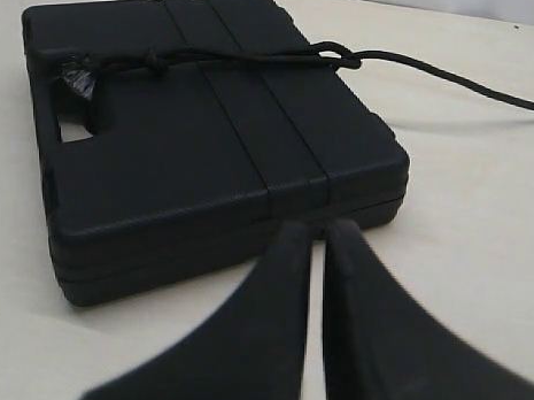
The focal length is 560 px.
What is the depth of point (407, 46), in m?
0.61
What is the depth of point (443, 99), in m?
0.53
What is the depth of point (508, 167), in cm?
44.9
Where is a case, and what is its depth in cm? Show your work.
Position in the image: (214, 152)
Edges: (40, 158), (378, 117)
Apparent size = √((378 - 40)² + (158 - 117)²) = 340 px
Actual size ≈ 21.2 cm
Distance from the camera = focal length × actual size / apparent size = 560 × 21.2 / 340 = 34.9 cm
